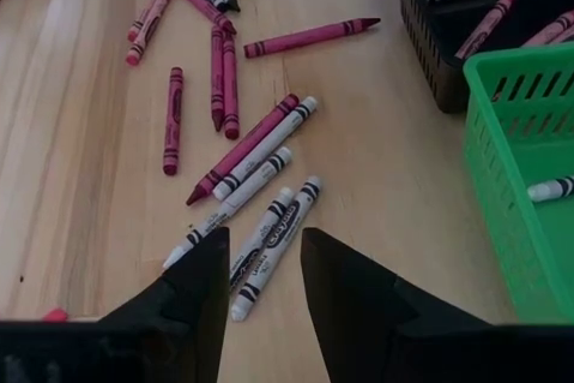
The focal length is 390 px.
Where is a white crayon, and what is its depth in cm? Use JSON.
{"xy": [283, 235], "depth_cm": 19.3}
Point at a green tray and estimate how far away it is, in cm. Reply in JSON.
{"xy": [541, 106], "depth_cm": 17.8}
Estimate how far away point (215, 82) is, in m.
0.255
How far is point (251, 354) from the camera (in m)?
0.174
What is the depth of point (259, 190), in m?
0.215
